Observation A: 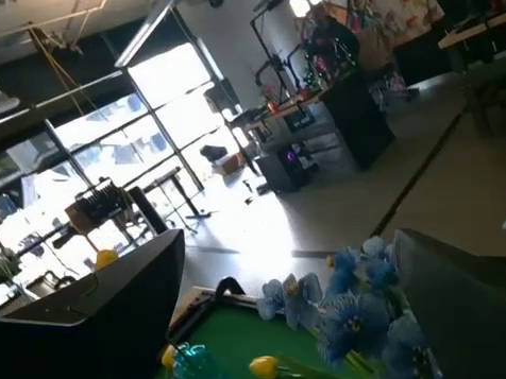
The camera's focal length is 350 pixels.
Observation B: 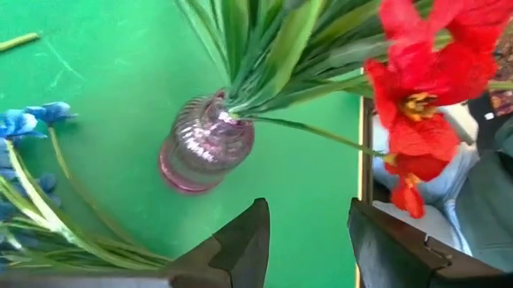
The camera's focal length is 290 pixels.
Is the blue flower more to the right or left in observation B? left
